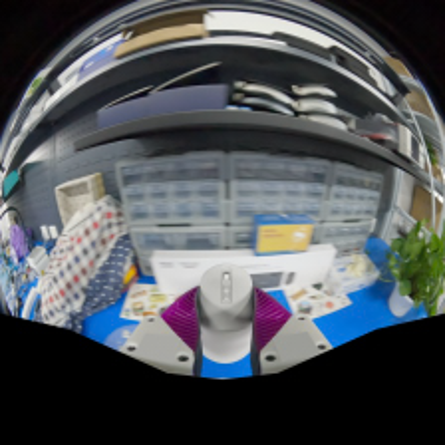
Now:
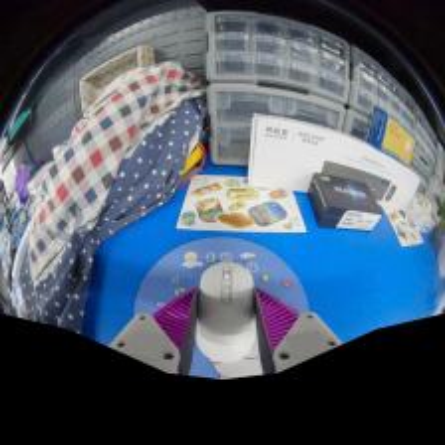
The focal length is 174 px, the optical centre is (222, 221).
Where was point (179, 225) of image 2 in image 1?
[122, 316]
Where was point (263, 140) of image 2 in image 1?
[159, 269]
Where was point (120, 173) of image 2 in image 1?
[89, 286]
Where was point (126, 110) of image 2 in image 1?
[85, 251]
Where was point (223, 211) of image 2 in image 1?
[144, 309]
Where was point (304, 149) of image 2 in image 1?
[187, 272]
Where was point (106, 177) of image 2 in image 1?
[83, 288]
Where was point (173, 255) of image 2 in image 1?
[118, 330]
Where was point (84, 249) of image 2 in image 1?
[76, 320]
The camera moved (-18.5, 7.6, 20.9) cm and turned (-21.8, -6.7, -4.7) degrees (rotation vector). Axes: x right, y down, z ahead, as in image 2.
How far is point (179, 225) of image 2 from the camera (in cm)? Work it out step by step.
In image 1: (122, 316)
Lens distortion: too large to triangulate
Depth ≈ 27.4 cm
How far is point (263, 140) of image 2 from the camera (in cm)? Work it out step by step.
In image 1: (159, 269)
Lens distortion: too large to triangulate
Depth ≈ 26.0 cm
